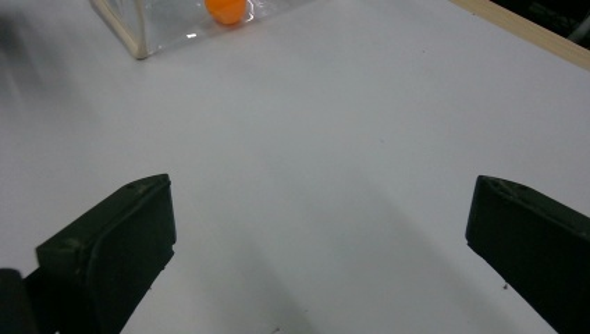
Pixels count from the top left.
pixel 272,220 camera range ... 0.19 meters.
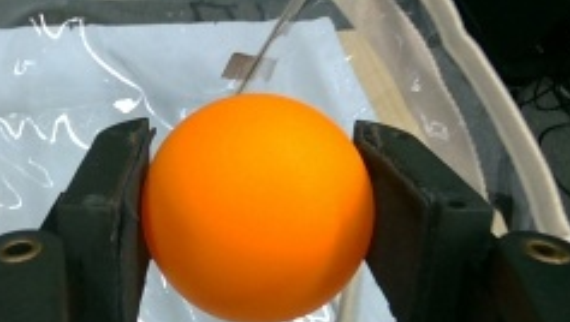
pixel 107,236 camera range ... 0.07 meters.
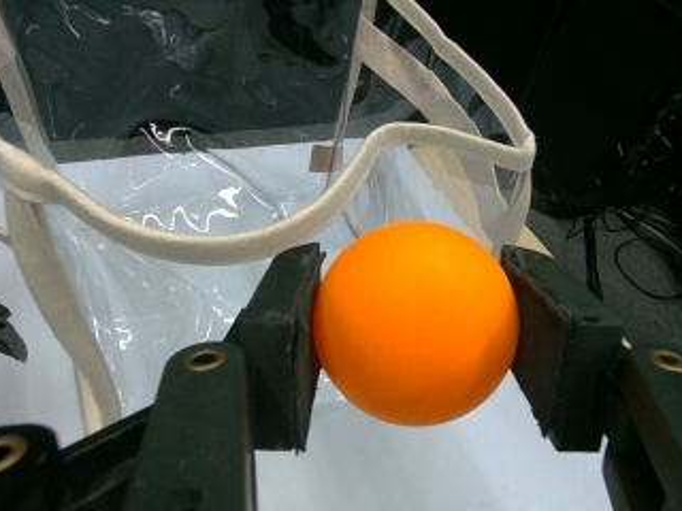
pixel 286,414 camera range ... 0.08 meters.
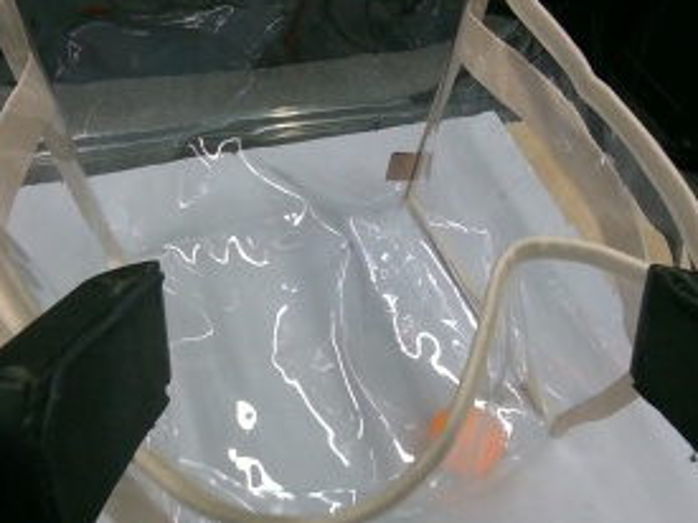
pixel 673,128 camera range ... 1.45 meters.
